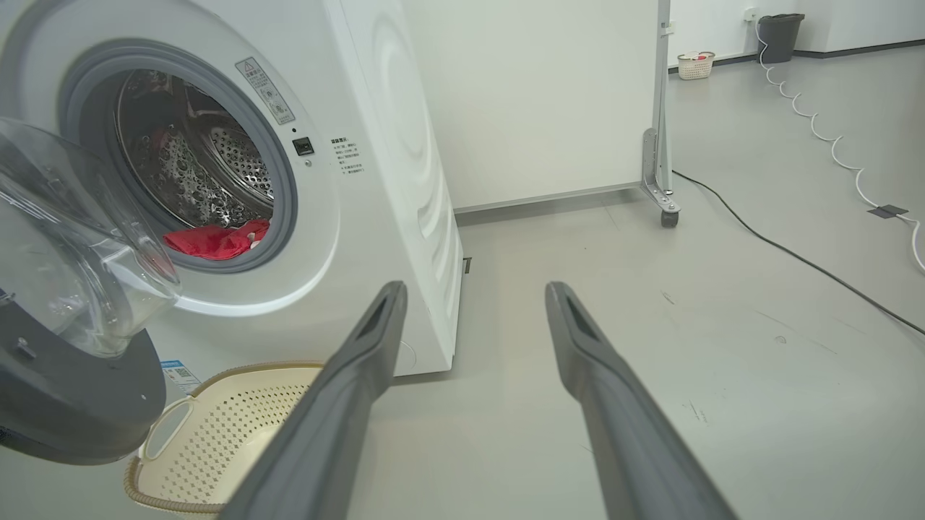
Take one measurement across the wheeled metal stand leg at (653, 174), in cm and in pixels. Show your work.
Actual span ≈ 24.5 cm
Edges: (643, 139), (669, 226)
Span in the image = √((669 − 643)² + (226 − 139)²) = 91 px
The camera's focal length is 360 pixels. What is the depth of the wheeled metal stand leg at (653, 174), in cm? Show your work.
Distance from the camera = focal length × actual span / span in the image = 360 × 24.5 / 91 = 96.9 cm
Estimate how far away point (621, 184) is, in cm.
101.4
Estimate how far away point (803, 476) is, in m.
0.404
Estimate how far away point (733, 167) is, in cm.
109.5
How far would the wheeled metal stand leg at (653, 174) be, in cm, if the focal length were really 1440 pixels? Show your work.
Distance from the camera = focal length × actual span / span in the image = 1440 × 24.5 / 91 = 387.7 cm
